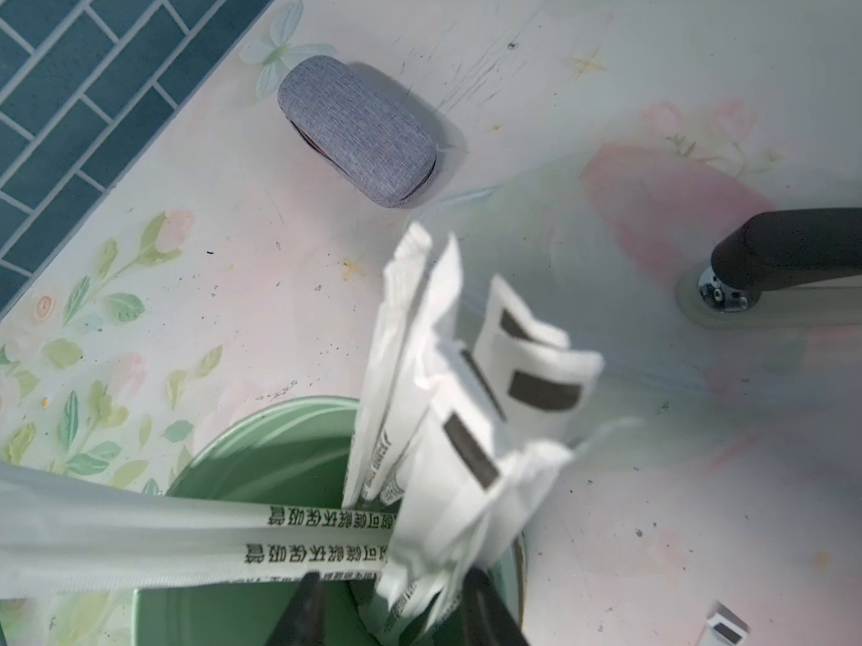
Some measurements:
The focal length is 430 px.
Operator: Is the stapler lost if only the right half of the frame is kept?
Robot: no
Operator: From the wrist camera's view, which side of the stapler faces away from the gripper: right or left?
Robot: right
